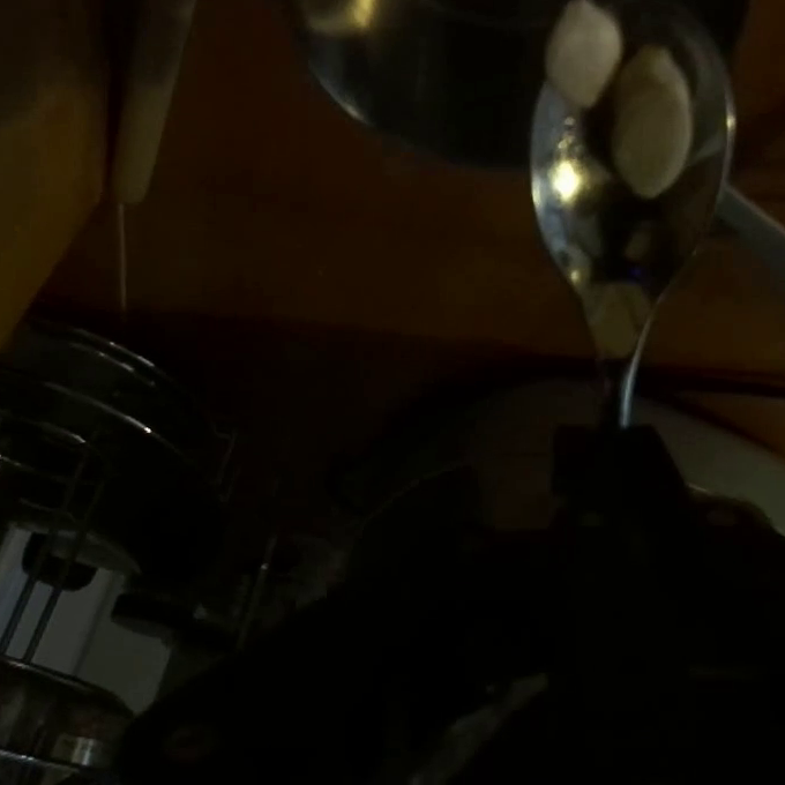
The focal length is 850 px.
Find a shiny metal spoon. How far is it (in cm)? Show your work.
Position in the image: (622, 240)
Endpoints: (531, 179), (702, 236)
Span in the image = √((702 - 531)² + (236 - 179)²) = 180 px
Actual span ≈ 3.1 cm
Distance from the camera = focal length · actual span / span in the image = 850 · 3.1 / 180 = 14.6 cm
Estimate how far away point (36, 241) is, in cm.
24.0
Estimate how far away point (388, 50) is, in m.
0.18
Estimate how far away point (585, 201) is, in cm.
14.8
